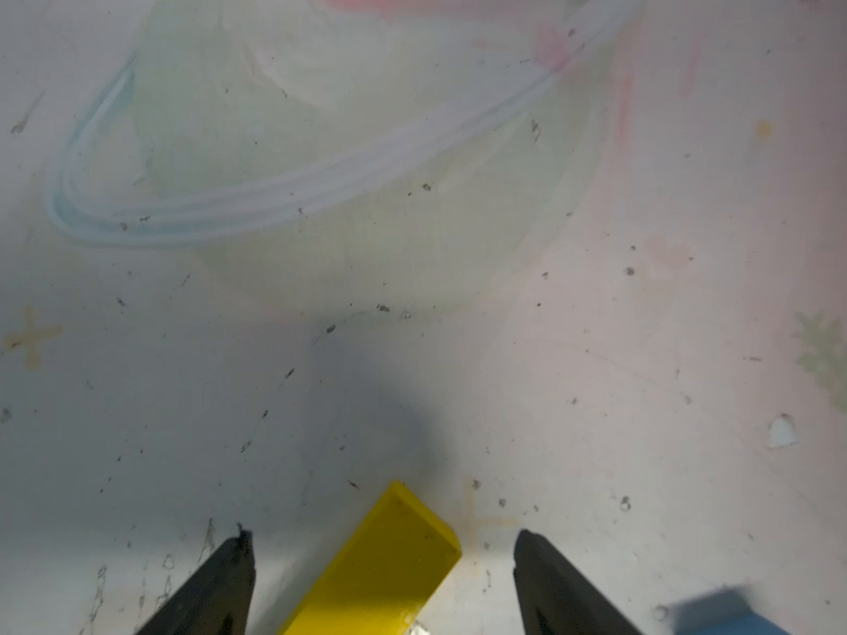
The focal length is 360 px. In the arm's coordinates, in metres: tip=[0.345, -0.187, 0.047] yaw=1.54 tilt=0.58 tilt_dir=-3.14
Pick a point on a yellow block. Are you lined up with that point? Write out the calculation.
Yellow block: at (368, 596)
Where the gripper would land: (386, 506)
Offset right in the picture ≈ -0.006 m
Offset up in the picture ≈ -0.027 m
Picture right, in the arm's axes = (cos(yaw), sin(yaw)) = (cos(1.54), sin(1.54)) = (0.031, 1.000)
Picture up, in the arm's axes = (-sin(yaw), cos(yaw)) = (-1.000, 0.031)
Move = offset right × picture right + offset up × picture up = -0.006 × (0.031, 1.000) + (-0.027) × (-1.000, 0.031) = (0.027, -0.007) m
Goal = tip + move = (0.345, -0.187) + (0.027, -0.007) = (0.372, -0.194) m
Length of the move = √(0.027² + (-0.007)²) = 0.028 m
Lined up (within 0.02 m)? 0.028 ≥ 0.02, so no
